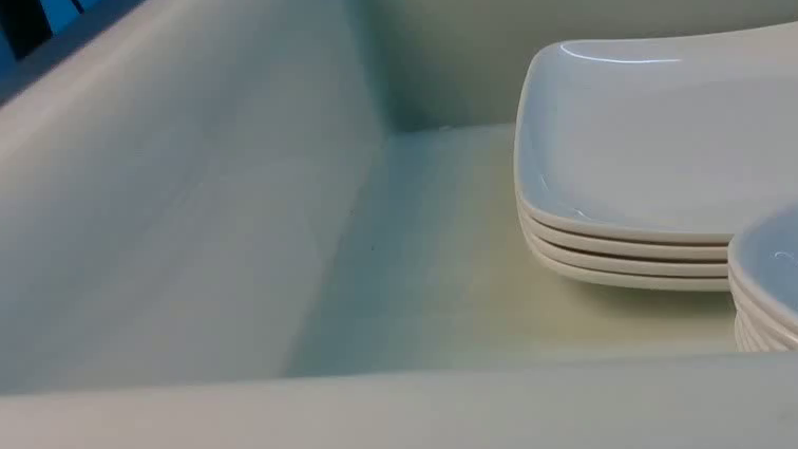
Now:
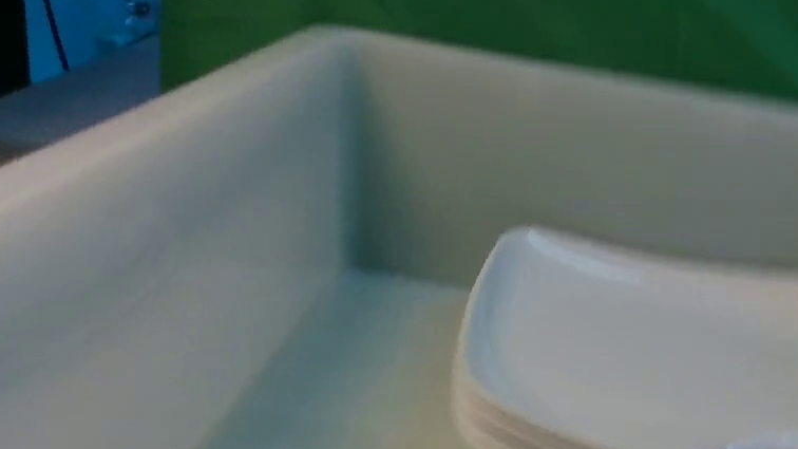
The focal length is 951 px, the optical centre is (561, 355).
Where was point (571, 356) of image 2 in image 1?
[632, 155]
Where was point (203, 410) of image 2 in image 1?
[288, 304]
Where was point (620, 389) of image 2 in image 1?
[689, 173]
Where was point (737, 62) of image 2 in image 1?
out of view
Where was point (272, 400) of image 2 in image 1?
[353, 280]
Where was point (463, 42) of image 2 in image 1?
out of view
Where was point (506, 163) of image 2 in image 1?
out of view
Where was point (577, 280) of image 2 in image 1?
[622, 77]
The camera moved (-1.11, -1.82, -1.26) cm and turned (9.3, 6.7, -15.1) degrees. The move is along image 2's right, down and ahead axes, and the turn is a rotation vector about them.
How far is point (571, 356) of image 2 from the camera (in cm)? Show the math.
Same point in image 1: (632, 155)
Lens distortion: small
With the camera's turn undone = (632, 155) rotated by (-9.3, -6.7, 15.1) degrees = (550, 321)
Shift in y = 321 − 356 = -35 px
Pixels from centre = 321 − 355 = -34 px
Depth = (focal length × move down − pixels from centre × move ahead) / shift = (951 × (-1.82) − (-34) × (-1.26)) / (-35) = (-1730.82 − 42.84) / (-35) = -1773.66 / (-35) = 50.7 cm
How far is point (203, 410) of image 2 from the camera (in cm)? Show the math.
Same point in image 1: (288, 304)
Lens distortion: small
With the camera's turn undone = (288, 304) rotated by (-9.3, -6.7, 15.1) degrees = (168, 371)
Shift in y = 371 − 410 = -39 px
Pixels from centre = 371 − 355 = 16 px
Depth = (focal length × move down − pixels from centre × move ahead) / shift = (951 × (-1.82) − 16 × (-1.26)) / (-39) = (-1730.82 − (-20.16)) / (-39) = -1710.66 / (-39) = 43.9 cm
